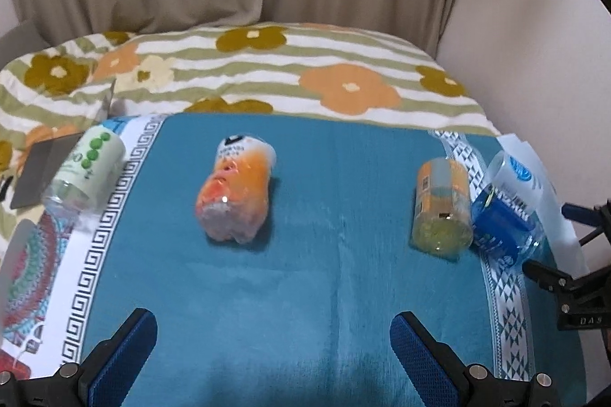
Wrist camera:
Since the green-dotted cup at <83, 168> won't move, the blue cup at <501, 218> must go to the left in the image to meet it.
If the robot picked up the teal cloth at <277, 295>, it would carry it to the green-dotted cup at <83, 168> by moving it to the left in the frame.
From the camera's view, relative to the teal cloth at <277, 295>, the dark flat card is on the left.
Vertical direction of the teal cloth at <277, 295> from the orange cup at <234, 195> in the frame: down
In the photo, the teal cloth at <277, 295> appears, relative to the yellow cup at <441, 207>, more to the left.
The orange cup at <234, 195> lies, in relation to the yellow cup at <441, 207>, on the left side of it in the image.
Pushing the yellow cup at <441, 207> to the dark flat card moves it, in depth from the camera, farther
